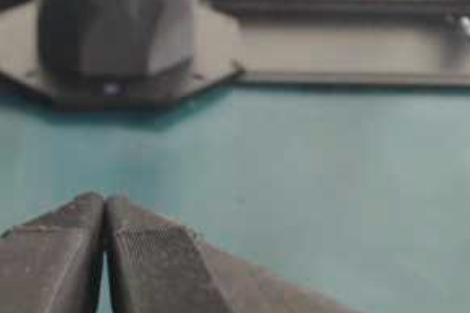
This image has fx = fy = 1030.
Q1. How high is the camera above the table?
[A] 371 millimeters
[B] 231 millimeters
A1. A

